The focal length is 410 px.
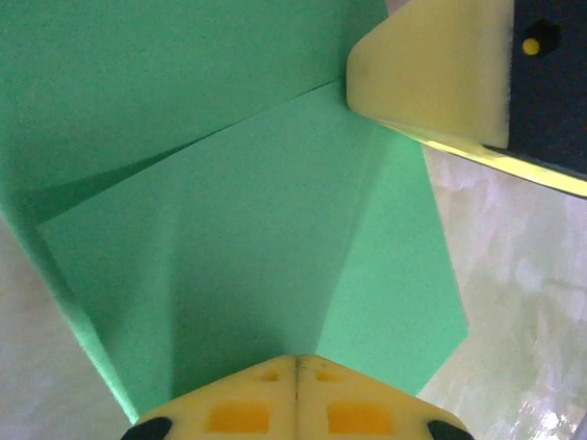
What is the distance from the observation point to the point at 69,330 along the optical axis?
6.7 cm

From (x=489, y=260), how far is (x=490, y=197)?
0.02 metres

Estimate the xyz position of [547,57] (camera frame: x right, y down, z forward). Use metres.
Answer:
(0.042, -0.027, 0.067)

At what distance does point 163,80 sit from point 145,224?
2.5cm

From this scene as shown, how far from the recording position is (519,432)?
0.580ft

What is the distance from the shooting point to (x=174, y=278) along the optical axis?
7.5cm

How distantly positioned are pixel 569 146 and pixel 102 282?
0.08 metres

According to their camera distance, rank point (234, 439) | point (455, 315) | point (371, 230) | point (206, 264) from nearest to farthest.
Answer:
point (234, 439)
point (206, 264)
point (371, 230)
point (455, 315)

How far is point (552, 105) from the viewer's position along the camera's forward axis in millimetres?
68

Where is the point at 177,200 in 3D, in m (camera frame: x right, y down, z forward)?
(-0.021, -0.004, 0.075)

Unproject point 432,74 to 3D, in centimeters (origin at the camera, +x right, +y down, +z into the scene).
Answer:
(2.6, -2.8, 7.8)

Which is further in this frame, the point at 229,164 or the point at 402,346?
the point at 402,346

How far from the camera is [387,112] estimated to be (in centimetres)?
8.8

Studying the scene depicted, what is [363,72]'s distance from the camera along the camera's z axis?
0.09m

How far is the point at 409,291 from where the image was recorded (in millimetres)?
118

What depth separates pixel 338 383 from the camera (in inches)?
3.00

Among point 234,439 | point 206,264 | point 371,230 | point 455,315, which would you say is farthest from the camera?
point 455,315

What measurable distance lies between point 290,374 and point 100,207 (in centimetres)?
4.7

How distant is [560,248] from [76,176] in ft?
0.66

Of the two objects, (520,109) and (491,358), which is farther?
(491,358)

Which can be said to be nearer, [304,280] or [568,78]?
[568,78]

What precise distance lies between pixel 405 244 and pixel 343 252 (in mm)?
25

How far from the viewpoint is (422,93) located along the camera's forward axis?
0.08 m
